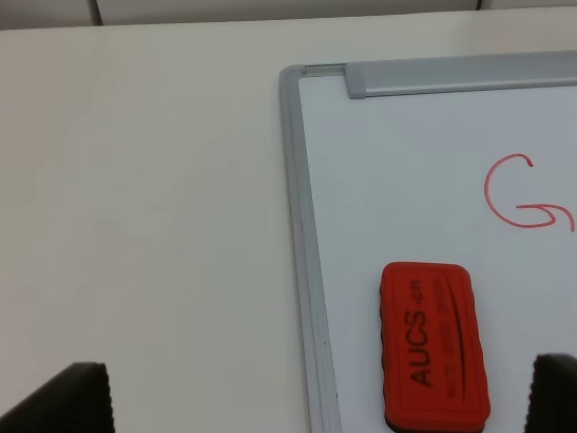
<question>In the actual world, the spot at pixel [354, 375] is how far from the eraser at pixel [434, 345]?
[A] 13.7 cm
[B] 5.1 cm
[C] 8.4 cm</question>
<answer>B</answer>
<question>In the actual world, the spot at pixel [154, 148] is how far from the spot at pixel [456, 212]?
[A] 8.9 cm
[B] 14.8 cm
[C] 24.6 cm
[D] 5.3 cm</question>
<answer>C</answer>
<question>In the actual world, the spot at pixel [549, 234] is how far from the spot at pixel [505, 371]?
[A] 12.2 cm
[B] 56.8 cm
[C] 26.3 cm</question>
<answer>A</answer>
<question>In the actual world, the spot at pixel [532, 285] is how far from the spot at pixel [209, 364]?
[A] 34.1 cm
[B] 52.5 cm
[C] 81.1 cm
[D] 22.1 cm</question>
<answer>D</answer>
